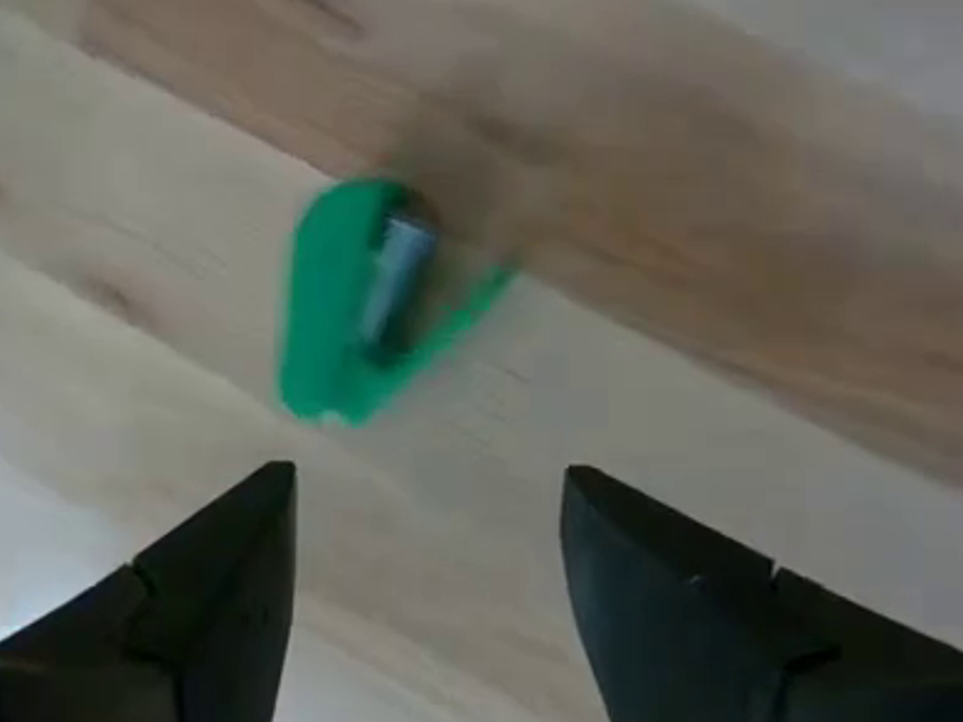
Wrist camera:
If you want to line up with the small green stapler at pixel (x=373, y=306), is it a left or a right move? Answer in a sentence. To bring the tool in line with the small green stapler at pixel (x=373, y=306), nudge it left.
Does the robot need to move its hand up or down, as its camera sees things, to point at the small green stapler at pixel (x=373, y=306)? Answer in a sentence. In the wrist camera image, pointing straight at the small green stapler at pixel (x=373, y=306) requires the gripper to move up.
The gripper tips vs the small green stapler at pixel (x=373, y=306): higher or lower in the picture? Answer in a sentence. The gripper tips are lower in the picture.
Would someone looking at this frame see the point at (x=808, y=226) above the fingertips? Yes.
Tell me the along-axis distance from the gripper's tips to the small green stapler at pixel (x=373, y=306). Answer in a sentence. Along the gripper's pointing direction, the small green stapler at pixel (x=373, y=306) lies ahead of the fingertips by 0.022 meters.
